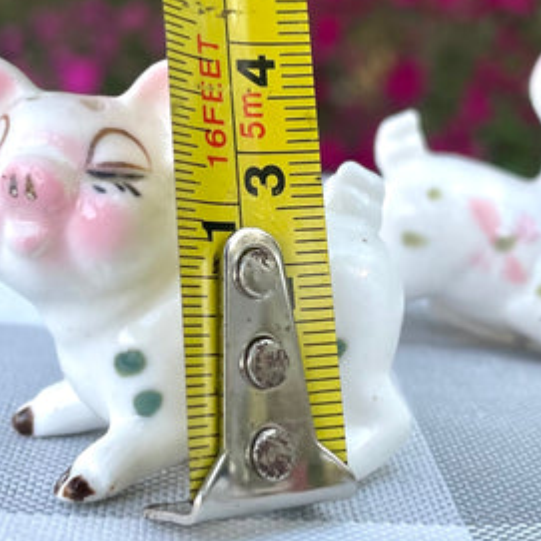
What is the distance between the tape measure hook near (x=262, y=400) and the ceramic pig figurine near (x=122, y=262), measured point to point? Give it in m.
Estimated: 0.022m.
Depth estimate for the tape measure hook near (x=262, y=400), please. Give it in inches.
It's about 6.0in away.
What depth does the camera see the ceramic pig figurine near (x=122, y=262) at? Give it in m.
The camera is 0.165m from the ceramic pig figurine near (x=122, y=262).
